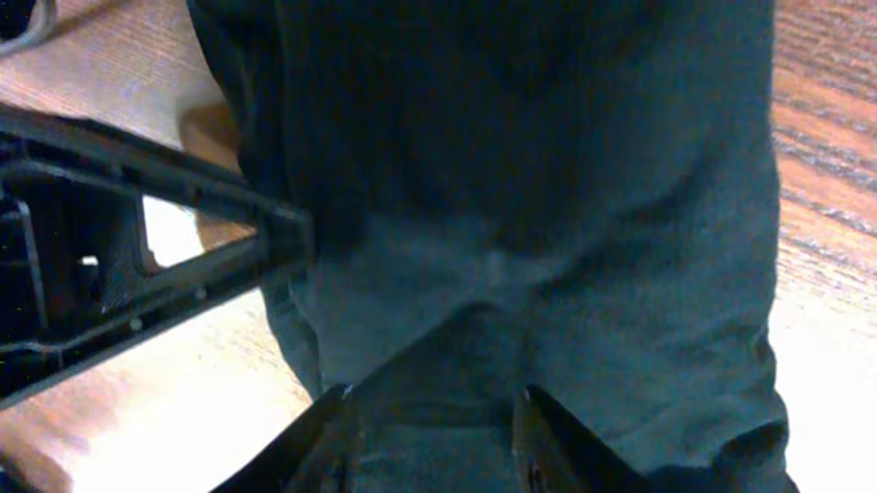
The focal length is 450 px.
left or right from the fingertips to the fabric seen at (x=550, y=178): Right
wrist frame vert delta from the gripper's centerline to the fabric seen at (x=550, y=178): Up 35 mm
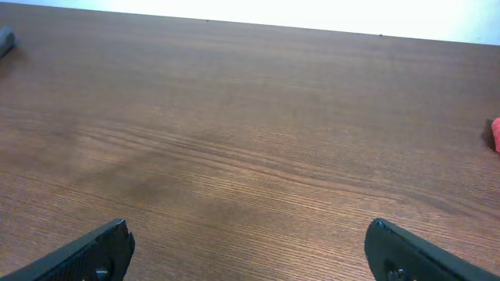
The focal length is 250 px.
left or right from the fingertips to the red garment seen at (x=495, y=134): Right
